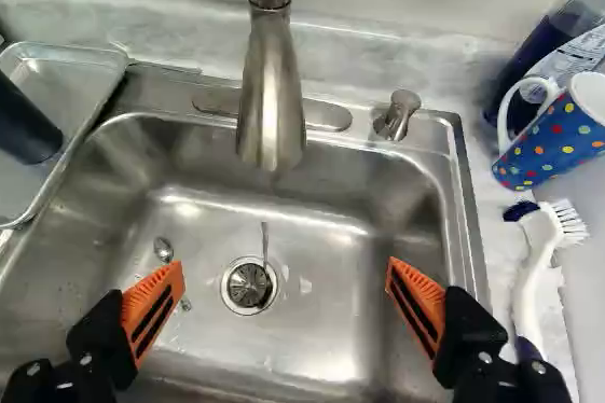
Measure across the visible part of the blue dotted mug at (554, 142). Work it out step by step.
Actual span ≈ 11.5 cm
Edges: (554, 81), (554, 177)
Span in the image = 177 - 81 = 96 px
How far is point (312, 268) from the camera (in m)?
0.530
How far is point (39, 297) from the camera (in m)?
0.347
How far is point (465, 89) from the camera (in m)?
0.418
